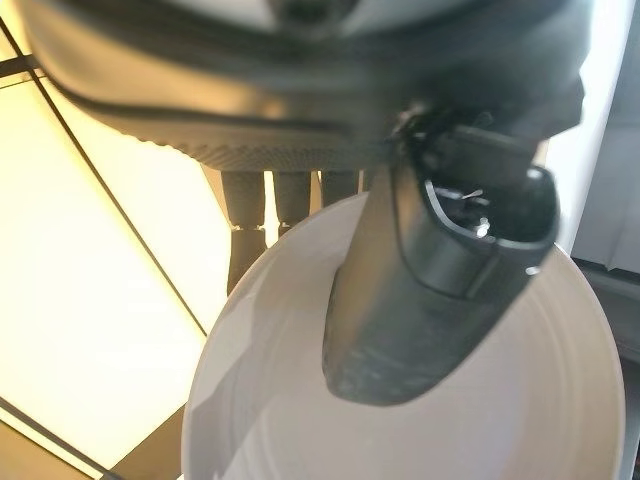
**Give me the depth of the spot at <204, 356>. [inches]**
3.8 inches

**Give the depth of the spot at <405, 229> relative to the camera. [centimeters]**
5.3 centimeters

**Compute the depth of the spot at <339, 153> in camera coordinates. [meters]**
0.066 meters

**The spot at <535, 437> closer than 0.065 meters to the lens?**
Nope

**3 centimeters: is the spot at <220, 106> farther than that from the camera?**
Yep

